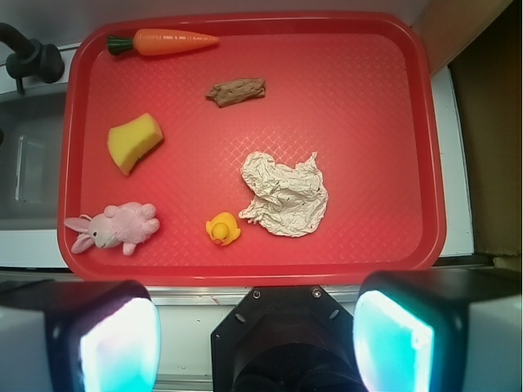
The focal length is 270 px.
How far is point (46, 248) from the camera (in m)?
0.29
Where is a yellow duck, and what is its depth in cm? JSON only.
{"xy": [223, 229], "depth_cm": 27.0}
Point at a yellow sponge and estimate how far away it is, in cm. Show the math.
Pixel: (134, 142)
Edges: (112, 159), (153, 118)
Size in the image = sqrt((153 - 112)**2 + (159 - 118)**2) = 58 px
Physical size ~ 5.9 cm
Distance from the camera = focal length * physical size / size in the image = 270 * 5.9 / 58 = 27.5 cm
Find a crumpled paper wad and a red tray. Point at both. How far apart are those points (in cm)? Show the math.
Crumpled paper wad: pixel (283, 194), depth ~ 26.5 cm
Red tray: pixel (359, 48), depth ~ 30.1 cm
Gap in the image plane ~ 19.5 cm
Depth gap = 30.1 - 26.5 = 3.6 cm
Distance = sqrt(gap in the image plane**2 + depth gap**2) = sqrt(19.5**2 + 3.6**2) = 19.8 cm
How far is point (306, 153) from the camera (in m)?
0.29
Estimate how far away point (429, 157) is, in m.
0.28
